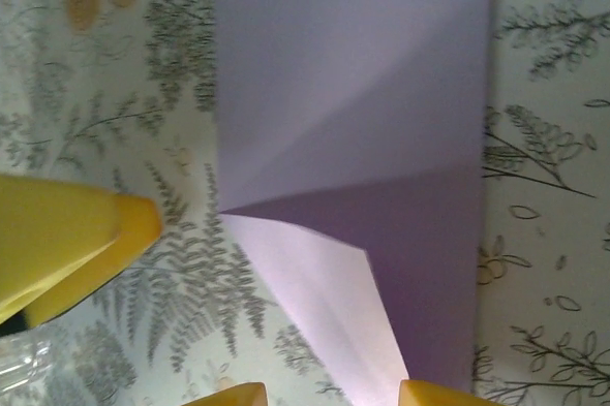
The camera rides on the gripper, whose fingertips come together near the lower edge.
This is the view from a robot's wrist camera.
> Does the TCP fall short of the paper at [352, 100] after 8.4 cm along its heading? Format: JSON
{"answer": false}
